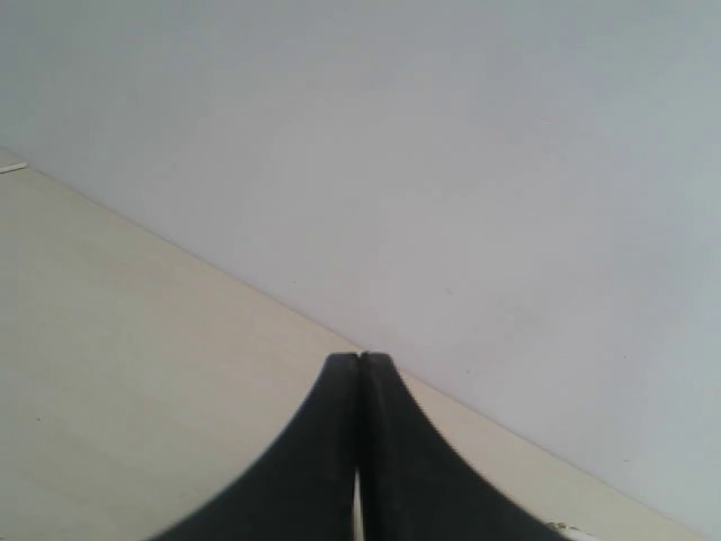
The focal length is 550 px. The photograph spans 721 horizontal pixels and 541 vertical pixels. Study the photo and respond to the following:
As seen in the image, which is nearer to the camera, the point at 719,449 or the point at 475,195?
the point at 475,195

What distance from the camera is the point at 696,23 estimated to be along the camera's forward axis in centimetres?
51.5

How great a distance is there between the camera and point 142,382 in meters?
0.444

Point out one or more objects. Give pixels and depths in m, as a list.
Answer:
- plain grey-white wall (451,135): 0.578 m

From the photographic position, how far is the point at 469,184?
0.595 m

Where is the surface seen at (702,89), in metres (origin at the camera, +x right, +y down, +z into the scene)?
(0.330, -0.149, 0.537)

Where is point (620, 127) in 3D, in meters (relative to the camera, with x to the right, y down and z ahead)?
(0.261, -0.117, 0.558)

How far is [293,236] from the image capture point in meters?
0.641

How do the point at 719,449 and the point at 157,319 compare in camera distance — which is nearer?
the point at 157,319

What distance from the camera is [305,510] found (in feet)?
0.208

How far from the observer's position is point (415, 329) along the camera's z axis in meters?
0.667

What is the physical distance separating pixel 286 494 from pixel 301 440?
0.046ft

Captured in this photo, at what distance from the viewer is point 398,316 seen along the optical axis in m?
0.664

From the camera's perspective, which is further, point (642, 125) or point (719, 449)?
point (719, 449)

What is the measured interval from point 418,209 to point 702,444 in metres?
0.457

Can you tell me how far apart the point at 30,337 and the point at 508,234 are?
1.512ft

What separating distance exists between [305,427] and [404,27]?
1.710 ft

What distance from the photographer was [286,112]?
58.8 cm
